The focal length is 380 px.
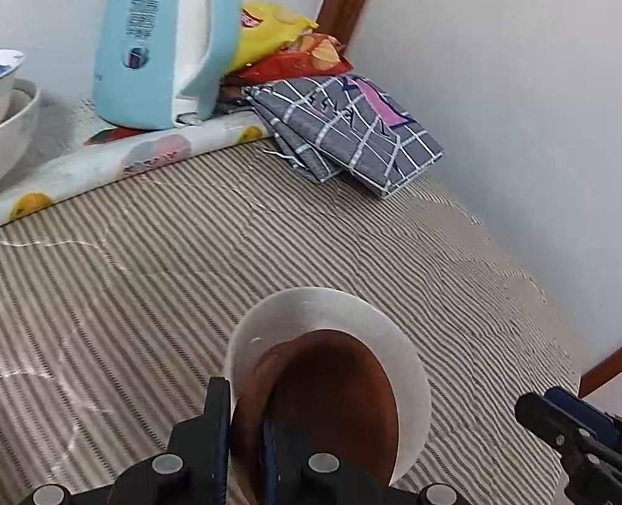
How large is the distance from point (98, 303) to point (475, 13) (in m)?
0.70

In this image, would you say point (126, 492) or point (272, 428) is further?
point (272, 428)

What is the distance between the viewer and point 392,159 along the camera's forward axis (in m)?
0.47

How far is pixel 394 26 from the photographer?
63.1 centimetres

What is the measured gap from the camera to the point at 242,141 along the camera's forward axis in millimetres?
407

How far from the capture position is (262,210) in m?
0.36

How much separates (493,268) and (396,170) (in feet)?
0.60

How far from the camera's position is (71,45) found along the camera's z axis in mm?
340

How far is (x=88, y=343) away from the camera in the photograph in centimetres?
20.5

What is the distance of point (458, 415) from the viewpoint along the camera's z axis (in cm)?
28.2

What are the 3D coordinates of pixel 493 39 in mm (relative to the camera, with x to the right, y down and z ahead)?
(328, -366, 531)

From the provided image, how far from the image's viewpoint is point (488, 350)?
35.1 centimetres

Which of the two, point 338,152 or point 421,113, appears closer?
point 338,152

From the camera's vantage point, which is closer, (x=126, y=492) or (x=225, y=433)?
(x=126, y=492)

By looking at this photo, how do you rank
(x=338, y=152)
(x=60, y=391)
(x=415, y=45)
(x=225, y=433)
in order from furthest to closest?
1. (x=415, y=45)
2. (x=338, y=152)
3. (x=60, y=391)
4. (x=225, y=433)

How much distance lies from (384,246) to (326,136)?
12.9 cm

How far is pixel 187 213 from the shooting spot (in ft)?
1.04

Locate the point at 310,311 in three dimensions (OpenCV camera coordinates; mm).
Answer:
(0, 35, 229)

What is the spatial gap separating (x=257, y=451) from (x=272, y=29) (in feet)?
1.72

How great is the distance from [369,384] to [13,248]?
0.875ft

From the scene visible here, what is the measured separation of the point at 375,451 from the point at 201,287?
0.19m

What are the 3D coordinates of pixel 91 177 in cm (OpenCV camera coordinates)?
(-18.0, -6.7, 27.8)

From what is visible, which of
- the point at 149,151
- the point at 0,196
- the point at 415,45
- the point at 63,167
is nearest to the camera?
the point at 0,196
